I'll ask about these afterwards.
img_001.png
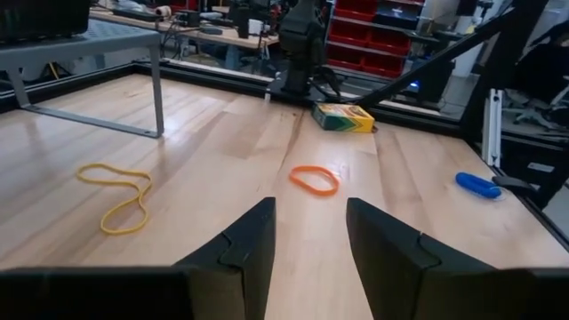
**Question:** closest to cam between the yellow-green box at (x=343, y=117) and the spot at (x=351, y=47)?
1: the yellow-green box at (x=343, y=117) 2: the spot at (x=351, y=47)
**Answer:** 1

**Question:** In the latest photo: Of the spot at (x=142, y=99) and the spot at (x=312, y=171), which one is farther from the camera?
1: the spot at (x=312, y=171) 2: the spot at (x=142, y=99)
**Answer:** 2

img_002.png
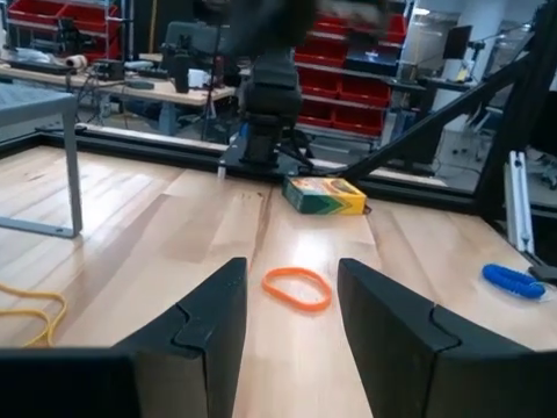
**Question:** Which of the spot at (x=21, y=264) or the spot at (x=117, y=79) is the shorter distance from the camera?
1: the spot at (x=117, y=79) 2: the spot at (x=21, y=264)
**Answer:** 2

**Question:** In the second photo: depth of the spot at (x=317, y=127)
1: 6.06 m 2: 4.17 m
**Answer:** 2

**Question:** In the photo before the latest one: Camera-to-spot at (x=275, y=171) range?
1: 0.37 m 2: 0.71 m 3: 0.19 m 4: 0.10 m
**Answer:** 1

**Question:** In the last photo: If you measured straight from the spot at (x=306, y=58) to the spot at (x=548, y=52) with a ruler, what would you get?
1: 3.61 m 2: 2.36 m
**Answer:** 1

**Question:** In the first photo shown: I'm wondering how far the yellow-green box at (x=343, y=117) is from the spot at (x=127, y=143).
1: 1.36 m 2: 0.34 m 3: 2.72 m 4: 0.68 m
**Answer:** 2

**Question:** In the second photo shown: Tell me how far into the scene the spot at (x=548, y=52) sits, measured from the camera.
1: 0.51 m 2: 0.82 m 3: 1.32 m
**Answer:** 1

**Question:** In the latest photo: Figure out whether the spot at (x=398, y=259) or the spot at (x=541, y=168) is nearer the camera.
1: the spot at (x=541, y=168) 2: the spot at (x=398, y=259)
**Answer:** 2

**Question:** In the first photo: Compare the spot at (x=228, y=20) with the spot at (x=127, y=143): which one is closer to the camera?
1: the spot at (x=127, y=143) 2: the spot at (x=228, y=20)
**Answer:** 1

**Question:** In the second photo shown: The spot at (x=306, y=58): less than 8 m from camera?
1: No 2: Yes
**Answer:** 2

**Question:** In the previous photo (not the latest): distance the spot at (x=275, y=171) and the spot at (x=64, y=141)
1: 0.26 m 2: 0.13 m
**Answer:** 1

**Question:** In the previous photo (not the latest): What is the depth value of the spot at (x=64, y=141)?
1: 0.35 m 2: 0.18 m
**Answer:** 1

